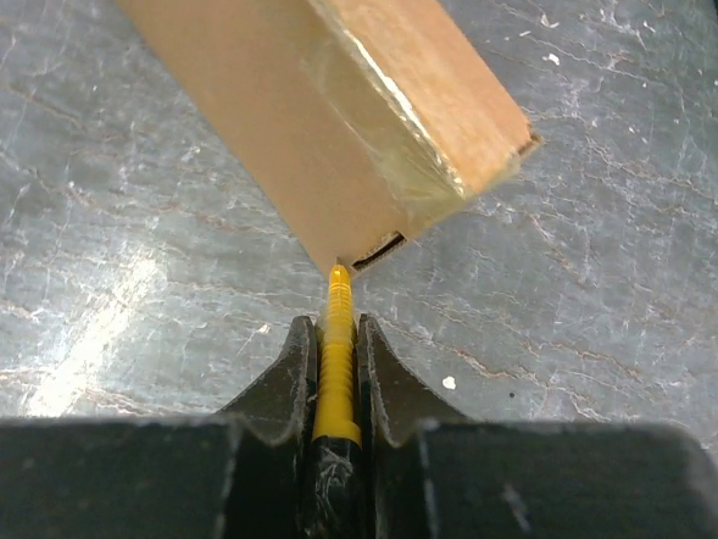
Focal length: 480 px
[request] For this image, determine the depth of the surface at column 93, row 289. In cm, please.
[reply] 21.6 centimetres or so.
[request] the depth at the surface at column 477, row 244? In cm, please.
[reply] Close to 26.0 centimetres.
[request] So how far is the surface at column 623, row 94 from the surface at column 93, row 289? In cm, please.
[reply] approx 31.9 centimetres
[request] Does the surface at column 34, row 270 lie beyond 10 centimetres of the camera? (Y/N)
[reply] Y
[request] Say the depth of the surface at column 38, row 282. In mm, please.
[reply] About 211 millimetres.
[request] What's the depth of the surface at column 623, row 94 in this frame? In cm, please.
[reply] Somewhere near 29.6 centimetres.
